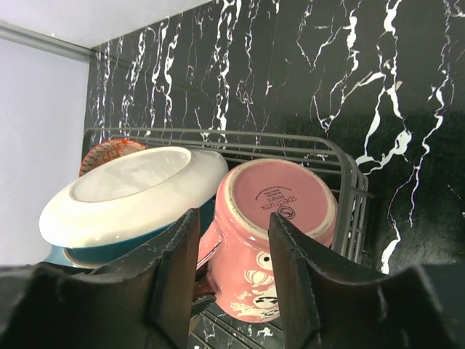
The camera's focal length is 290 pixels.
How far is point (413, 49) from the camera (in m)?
0.23
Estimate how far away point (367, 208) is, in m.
0.26
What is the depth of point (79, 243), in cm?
23.3
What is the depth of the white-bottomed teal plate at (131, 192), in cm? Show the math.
Real span: about 19.0 cm
Edges: (41, 231), (224, 160)
Span in the image = sqrt((224 - 41)^2 + (231 - 160)^2) = 196 px
Depth = focal length * real span / span in the image = 290 * 19.0 / 196 = 28.1 cm
